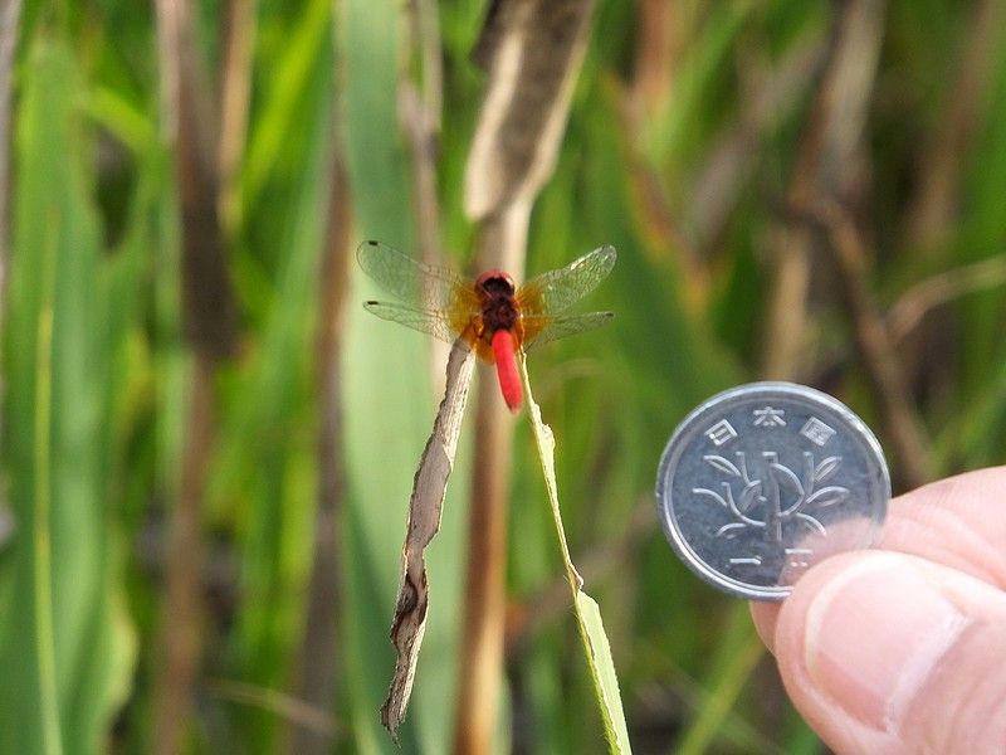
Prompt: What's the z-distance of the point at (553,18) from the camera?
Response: 15.7 cm

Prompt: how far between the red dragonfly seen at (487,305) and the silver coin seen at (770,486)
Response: 3.4 cm

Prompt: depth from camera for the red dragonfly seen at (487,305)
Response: 15.8 cm

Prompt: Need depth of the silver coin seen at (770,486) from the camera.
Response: 16.9 cm

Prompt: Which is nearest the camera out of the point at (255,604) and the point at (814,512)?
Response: The point at (814,512)

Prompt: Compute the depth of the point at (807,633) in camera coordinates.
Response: 17.0 cm

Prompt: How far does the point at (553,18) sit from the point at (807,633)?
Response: 6.3 cm

